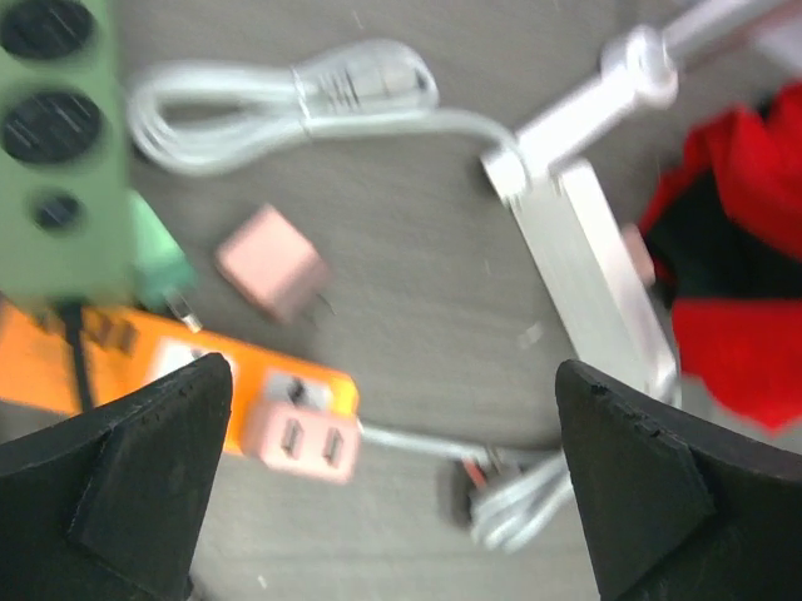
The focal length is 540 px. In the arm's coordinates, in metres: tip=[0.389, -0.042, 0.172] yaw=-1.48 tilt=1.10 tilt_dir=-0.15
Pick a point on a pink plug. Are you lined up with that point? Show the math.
Pink plug: pixel (303, 438)
Where the gripper would land if lowered straight down: (283, 381)
Error right in the image ≈ 0.000 m
Error up in the image ≈ -0.025 m
Image right, in the arm's axes = (cos(yaw), sin(yaw)) = (cos(-1.48), sin(-1.48)) = (0.091, -0.996)
Image up, in the arm's axes = (-sin(yaw), cos(yaw)) = (0.996, 0.091)
Move = error right × image right + error up × image up = 0.000 × (0.091, -0.996) + (-0.025) × (0.996, 0.091) = (-0.025, -0.002) m
Target = tip + move = (0.389, -0.042) + (-0.025, -0.002) = (0.364, -0.044) m
Length of the move = √((-0.025)² + (-0.002)²) = 0.025 m
Lined up (within 0.02 m)? 0.025 ≥ 0.02, so no
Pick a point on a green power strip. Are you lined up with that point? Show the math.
Green power strip: pixel (45, 139)
Where the gripper would land if lowered straight down: (283, 381)
Error right in the image ≈ -0.101 m
Error up in the image ≈ 0.083 m
Image right, in the arm's axes = (cos(yaw), sin(yaw)) = (cos(-1.48), sin(-1.48)) = (0.091, -0.996)
Image up, in the arm's axes = (-sin(yaw), cos(yaw)) = (0.996, 0.091)
Move = error right × image right + error up × image up = -0.101 × (0.091, -0.996) + 0.083 × (0.996, 0.091) = (0.073, 0.108) m
Target = tip + move = (0.389, -0.042) + (0.073, 0.108) = (0.462, 0.066) m
Length of the move = √(0.073² + 0.108²) = 0.130 m
Lined up (within 0.02 m)? 0.130 ≥ 0.02, so no
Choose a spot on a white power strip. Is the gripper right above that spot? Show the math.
White power strip: pixel (597, 263)
Where the gripper would land if lowered straight down: (283, 381)
Error right in the image ≈ 0.188 m
Error up in the image ≈ 0.074 m
Image right, in the arm's axes = (cos(yaw), sin(yaw)) = (cos(-1.48), sin(-1.48)) = (0.091, -0.996)
Image up, in the arm's axes = (-sin(yaw), cos(yaw)) = (0.996, 0.091)
Move = error right × image right + error up × image up = 0.188 × (0.091, -0.996) + 0.074 × (0.996, 0.091) = (0.091, -0.181) m
Target = tip + move = (0.389, -0.042) + (0.091, -0.181) = (0.480, -0.223) m
Length of the move = √(0.091² + (-0.181)²) = 0.203 m
Lined up (within 0.02 m)? 0.203 ≥ 0.02, so no
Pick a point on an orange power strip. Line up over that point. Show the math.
Orange power strip: pixel (33, 363)
Where the gripper would land if lowered straight down: (283, 381)
Error right in the image ≈ -0.102 m
Error up in the image ≈ 0.005 m
Image right, in the arm's axes = (cos(yaw), sin(yaw)) = (cos(-1.48), sin(-1.48)) = (0.091, -0.996)
Image up, in the arm's axes = (-sin(yaw), cos(yaw)) = (0.996, 0.091)
Move = error right × image right + error up × image up = -0.102 × (0.091, -0.996) + 0.005 × (0.996, 0.091) = (-0.004, 0.102) m
Target = tip + move = (0.389, -0.042) + (-0.004, 0.102) = (0.385, 0.060) m
Length of the move = √((-0.004)² + 0.102²) = 0.102 m
Lined up before the move (within 0.02 m)? 0.102 ≥ 0.02, so no
